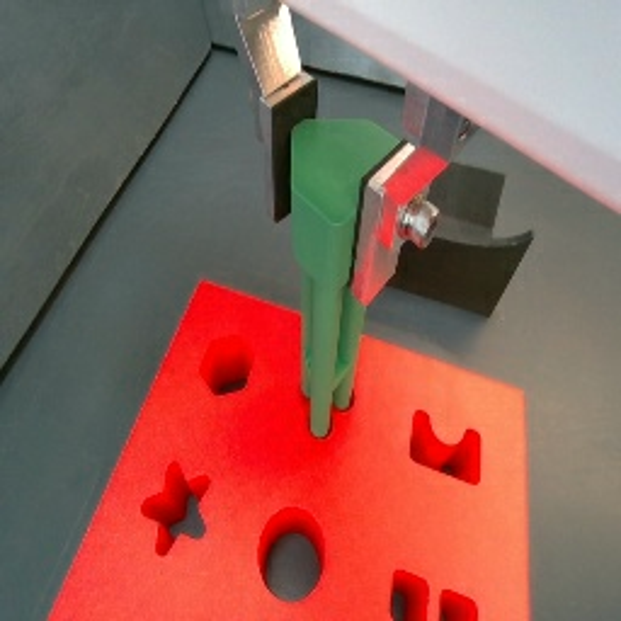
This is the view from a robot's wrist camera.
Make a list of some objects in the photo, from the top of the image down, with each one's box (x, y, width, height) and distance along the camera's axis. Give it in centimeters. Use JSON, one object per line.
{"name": "black curved bracket", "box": [388, 163, 146, 152], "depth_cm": 30.0}
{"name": "red shape sorter board", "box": [51, 284, 478, 337], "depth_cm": 21.4}

